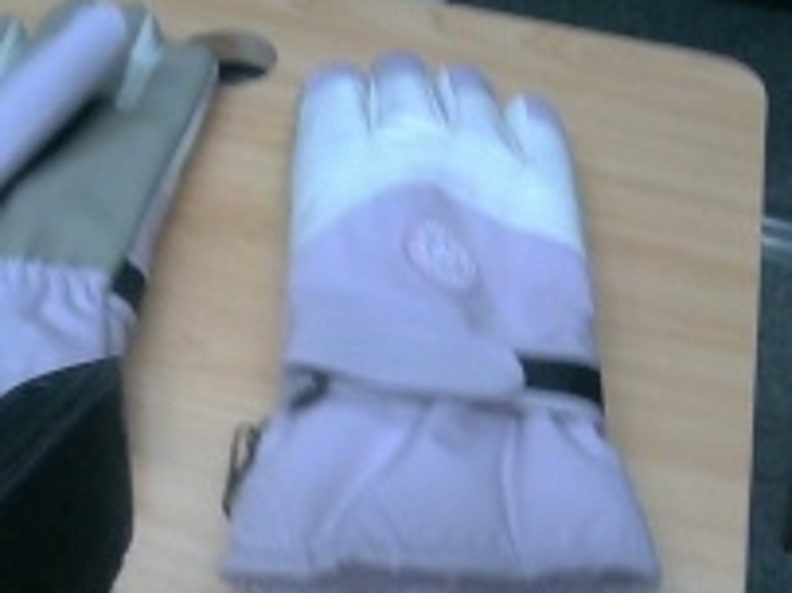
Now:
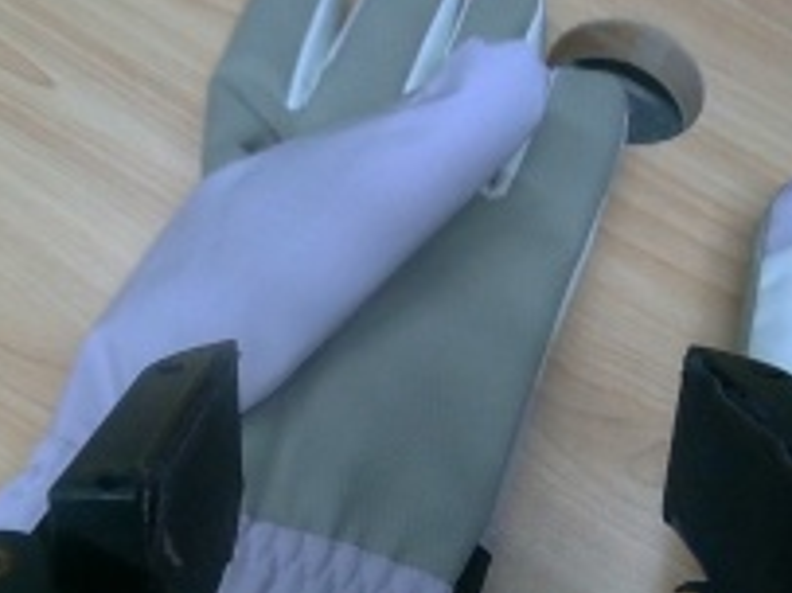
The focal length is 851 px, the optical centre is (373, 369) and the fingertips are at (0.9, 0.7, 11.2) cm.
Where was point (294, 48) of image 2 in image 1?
out of view
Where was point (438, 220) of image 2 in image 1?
[73, 97]
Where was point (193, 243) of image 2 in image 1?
out of view
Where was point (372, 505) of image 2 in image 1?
[50, 242]
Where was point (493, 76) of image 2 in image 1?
[89, 18]
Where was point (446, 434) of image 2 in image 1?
[98, 206]
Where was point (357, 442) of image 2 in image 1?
[39, 218]
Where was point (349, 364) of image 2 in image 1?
[33, 189]
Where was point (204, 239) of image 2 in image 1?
out of view
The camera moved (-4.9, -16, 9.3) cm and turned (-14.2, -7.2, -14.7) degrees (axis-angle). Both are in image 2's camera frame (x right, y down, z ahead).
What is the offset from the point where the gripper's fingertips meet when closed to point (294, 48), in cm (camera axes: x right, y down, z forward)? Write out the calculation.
In image 1: out of view, so can't triangulate
Depth by eye ≈ 23.1 cm
Right of the camera = (x - centre x) * depth / focal length = (294 - 373) * 23.1 / 851 = -2.1 cm
Down from the camera = (y - centre y) * depth / focal length = (48 - 369) * 23.1 / 851 = -8.7 cm
Offset = (right, down, depth) - fingertips = (-2.1, -8.7, 23.1) - (0.9, 0.7, 11.2) = (-3.0, -9.4, 11.9) cm
Between the fingers? no
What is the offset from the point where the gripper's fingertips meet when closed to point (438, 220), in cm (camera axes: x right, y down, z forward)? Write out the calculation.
In image 1: (73, 97)
Lens distortion: small
Corrected for the turn = (73, 97) rotated by (14.2, 7.2, 14.7) degrees = (271, -209)
Parallax in y = -209 - 220 = -429 px
Pixels from centre = -209 - 369 = -578 px
Depth = (focal length * move down - pixels from centre * move ahead) / parallax = (851 * (-16) - (-578) * 9.3) / (-429) = (-13616 - (-5375.4)) / (-429) = -8240.6 / (-429) = 19.2 cm
Right of the camera = (x - centre x) * depth / focal length = (438 - 373) * 19.2 / 851 = 1.5 cm
Down from the camera = (y - centre y) * depth / focal length = (220 - 369) * 19.2 / 851 = -3.4 cm
Offset = (right, down, depth) - fingertips = (1.5, -3.4, 19.2) - (0.9, 0.7, 11.2) = (0.6, -4.1, 8.0) cm
Between the fingers? no
